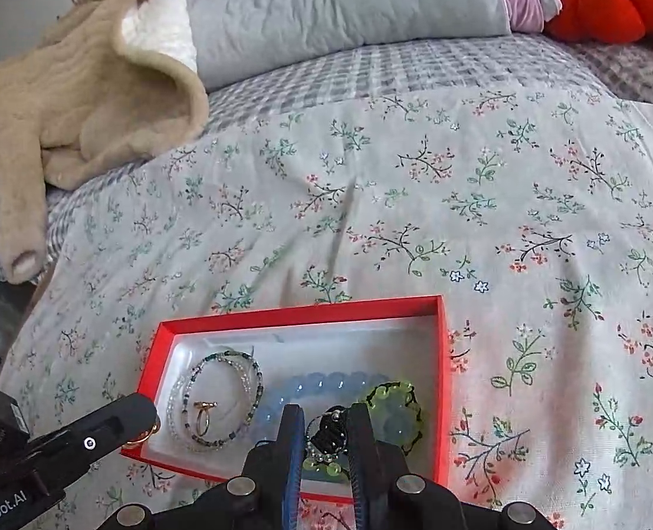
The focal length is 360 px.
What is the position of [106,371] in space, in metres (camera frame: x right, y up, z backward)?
(-0.214, -0.094, -0.294)

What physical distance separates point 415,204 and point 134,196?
0.416m

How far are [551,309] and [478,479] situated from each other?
4.42 inches

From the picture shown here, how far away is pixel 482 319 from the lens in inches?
8.08

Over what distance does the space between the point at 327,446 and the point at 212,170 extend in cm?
38.8

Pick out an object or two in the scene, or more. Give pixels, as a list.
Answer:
- beaded bracelets [220,398]
- thin wire hoop [318,436]
- blue bead bracelet [315,386]

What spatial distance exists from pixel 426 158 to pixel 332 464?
29.7cm

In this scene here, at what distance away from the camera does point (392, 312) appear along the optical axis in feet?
0.569

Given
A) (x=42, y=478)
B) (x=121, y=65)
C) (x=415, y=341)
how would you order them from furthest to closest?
(x=121, y=65)
(x=415, y=341)
(x=42, y=478)

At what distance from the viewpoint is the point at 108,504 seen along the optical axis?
19.9 centimetres

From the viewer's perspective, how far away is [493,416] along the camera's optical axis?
0.167m

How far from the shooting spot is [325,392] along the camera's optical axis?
16.7 centimetres

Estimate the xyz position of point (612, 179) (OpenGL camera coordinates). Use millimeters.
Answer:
(263, 93, -255)

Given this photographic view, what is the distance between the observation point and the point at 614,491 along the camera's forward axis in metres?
0.112

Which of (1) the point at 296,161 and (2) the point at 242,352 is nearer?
(2) the point at 242,352

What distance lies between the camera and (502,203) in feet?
0.926

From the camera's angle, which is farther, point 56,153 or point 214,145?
point 56,153

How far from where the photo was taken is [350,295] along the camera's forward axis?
0.250 m
